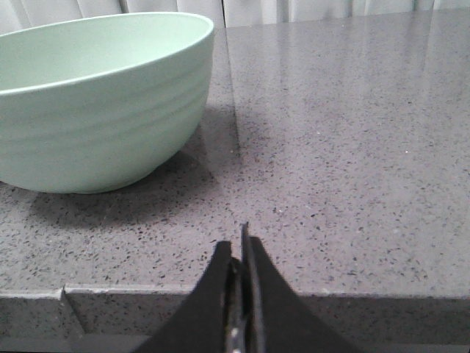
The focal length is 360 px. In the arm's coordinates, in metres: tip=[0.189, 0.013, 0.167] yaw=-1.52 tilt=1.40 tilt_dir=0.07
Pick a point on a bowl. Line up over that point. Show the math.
Bowl: pixel (103, 95)
Going straight down, the gripper lands: below the image
Gap right in the image ≈ -0.062 m
Gap up in the image ≈ 0.090 m
Image right, in the arm's axes = (cos(yaw), sin(yaw)) = (cos(-1.52), sin(-1.52)) = (0.051, -0.999)
Image up, in the arm's axes = (-sin(yaw), cos(yaw)) = (0.999, 0.051)
Move = gap right × image right + gap up × image up = -0.062 × (0.051, -0.999) + 0.090 × (0.999, 0.051) = (0.087, 0.067) m
New position = tip + move = (0.189, 0.013) + (0.087, 0.067) = (0.276, 0.080) m
Length of the move = √(0.087² + 0.067²) = 0.110 m
Lined up already (within 0.02 m)? 0.110 ≥ 0.02, so no
